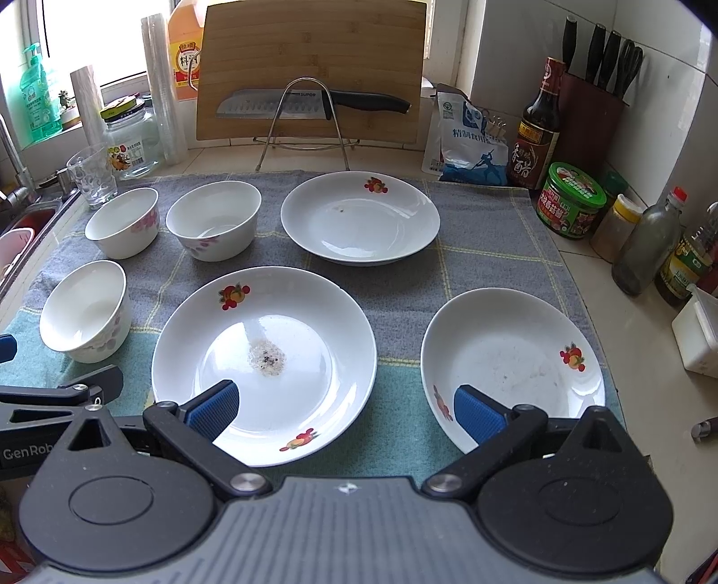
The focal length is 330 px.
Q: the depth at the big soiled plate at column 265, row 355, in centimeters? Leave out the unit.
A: 29.1
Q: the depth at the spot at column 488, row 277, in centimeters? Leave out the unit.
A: 35.7
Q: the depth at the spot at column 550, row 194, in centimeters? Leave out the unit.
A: 40.4
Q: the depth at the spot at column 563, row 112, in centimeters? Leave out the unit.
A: 37.3
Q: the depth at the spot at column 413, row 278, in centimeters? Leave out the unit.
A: 35.2
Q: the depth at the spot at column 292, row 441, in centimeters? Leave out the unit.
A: 23.5
